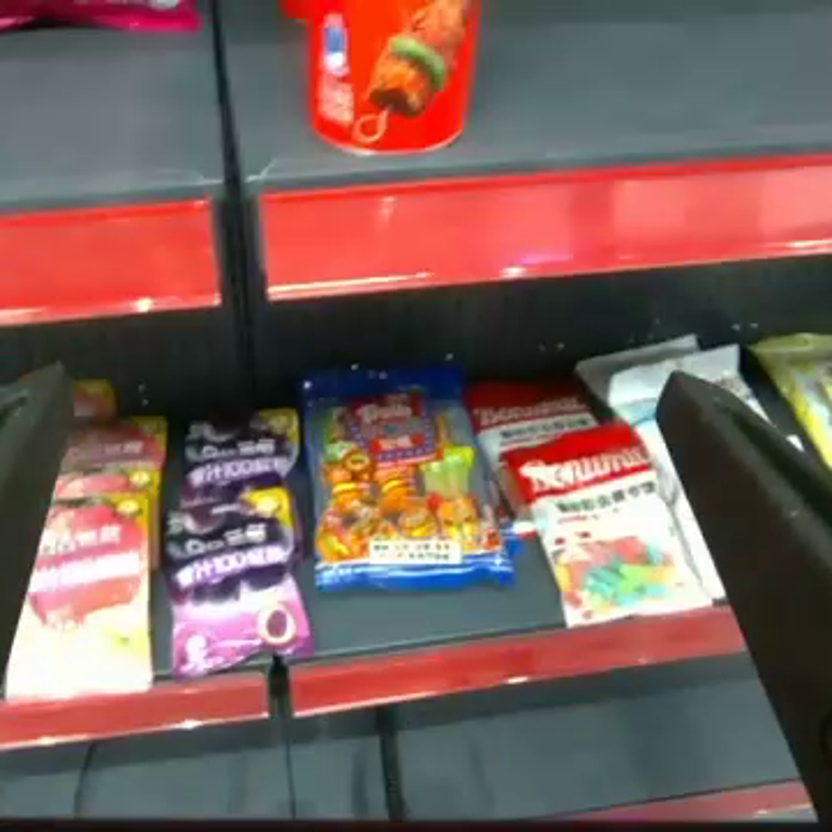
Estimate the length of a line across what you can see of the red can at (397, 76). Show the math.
Actual span: about 6.1 cm
Edge pixels: (310, 76), (472, 76)
Apparent span = 472 - 310 = 162 px
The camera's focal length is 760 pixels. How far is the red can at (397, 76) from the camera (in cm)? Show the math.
Depth = focal length * actual span / apparent span = 760 * 6.1 / 162 = 28.6 cm
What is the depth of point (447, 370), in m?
0.754
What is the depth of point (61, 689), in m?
0.578
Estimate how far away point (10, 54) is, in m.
0.385
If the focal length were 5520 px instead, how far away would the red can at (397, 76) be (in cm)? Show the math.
Depth = focal length * actual span / apparent span = 5520 * 6.1 / 162 = 207.9 cm
